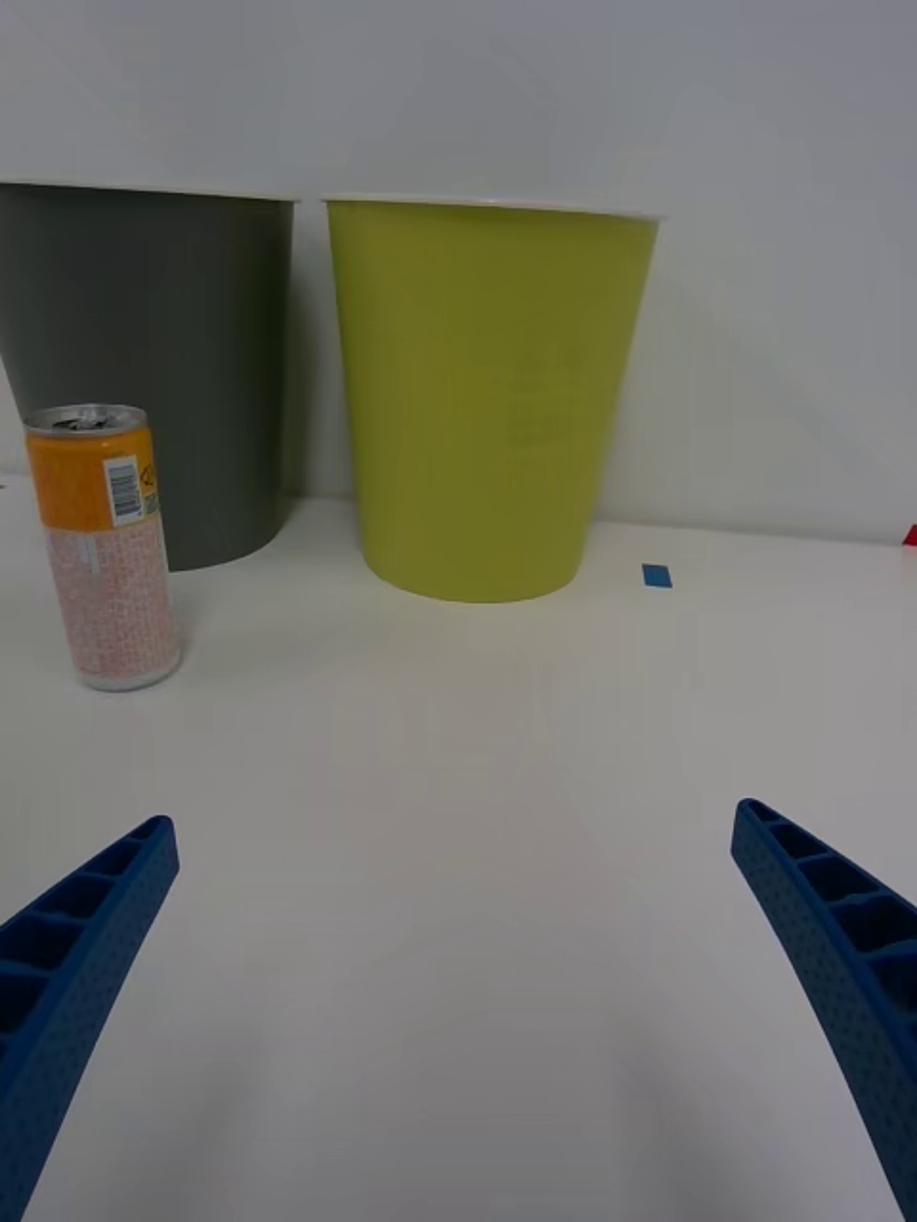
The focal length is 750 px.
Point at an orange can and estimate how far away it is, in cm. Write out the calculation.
Pixel: (96, 493)
Opposite edges: (82, 405), (130, 688)
Size in the image = sqrt((130 - 82)^2 + (688 - 405)^2) = 287 px
Real size ≈ 13.9 cm
Depth = focal length * real size / size in the image = 750 * 13.9 / 287 = 36.3 cm
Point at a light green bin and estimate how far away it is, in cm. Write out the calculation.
Pixel: (482, 384)
Opposite edges: (478, 601), (493, 206)
Size in the image = sqrt((493 - 478)^2 + (601 - 206)^2) = 395 px
Real size ≈ 22.7 cm
Depth = focal length * real size / size in the image = 750 * 22.7 / 395 = 43.1 cm
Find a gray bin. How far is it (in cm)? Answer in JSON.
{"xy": [195, 316], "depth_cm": 43.3}
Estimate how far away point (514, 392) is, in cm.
41.7
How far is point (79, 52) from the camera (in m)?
0.52
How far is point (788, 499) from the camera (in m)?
0.62
